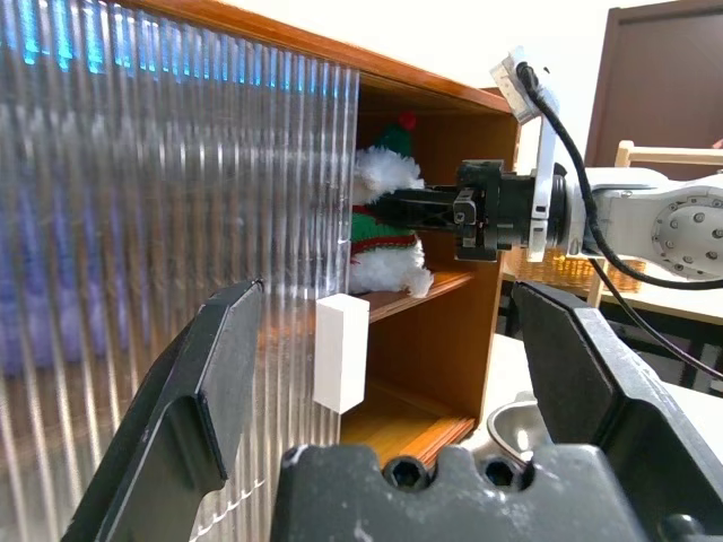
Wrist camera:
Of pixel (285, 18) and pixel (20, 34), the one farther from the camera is pixel (285, 18).
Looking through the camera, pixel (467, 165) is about 11.9 inches away.
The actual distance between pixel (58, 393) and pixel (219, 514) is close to 4.0 inches.
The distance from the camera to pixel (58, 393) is 5.8 inches.
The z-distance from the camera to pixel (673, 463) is 2.5 inches.
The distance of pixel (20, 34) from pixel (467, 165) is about 9.6 inches.
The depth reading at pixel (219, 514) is 8.2 inches.
